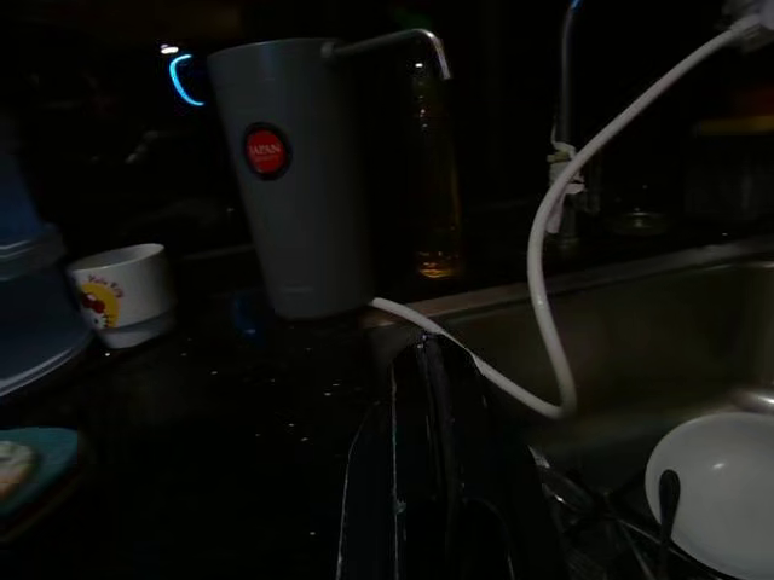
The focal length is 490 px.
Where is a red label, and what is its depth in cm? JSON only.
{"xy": [267, 154], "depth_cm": 40.8}
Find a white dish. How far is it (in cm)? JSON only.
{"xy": [721, 453], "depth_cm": 47.6}
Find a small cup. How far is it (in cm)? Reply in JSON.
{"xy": [122, 284], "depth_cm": 43.5}
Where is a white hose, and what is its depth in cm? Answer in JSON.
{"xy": [745, 24], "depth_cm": 41.8}
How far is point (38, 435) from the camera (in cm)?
29.4
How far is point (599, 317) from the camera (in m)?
0.53
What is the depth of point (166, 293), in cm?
46.9
